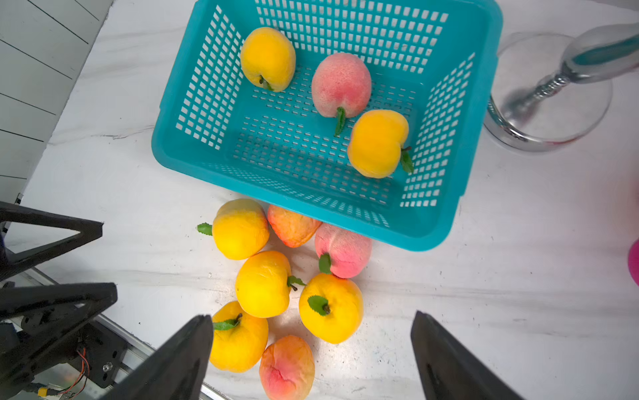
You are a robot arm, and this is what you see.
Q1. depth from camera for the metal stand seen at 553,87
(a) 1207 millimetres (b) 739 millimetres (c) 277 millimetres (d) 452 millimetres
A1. c

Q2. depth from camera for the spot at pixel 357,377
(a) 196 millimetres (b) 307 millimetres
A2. b

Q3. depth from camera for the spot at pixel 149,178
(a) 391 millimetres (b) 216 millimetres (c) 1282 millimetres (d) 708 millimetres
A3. a

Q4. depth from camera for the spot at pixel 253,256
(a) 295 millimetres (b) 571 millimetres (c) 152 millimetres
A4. a

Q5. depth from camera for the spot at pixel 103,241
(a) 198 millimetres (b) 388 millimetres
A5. b

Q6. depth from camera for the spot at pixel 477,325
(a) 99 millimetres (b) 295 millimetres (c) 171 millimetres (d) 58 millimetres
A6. b

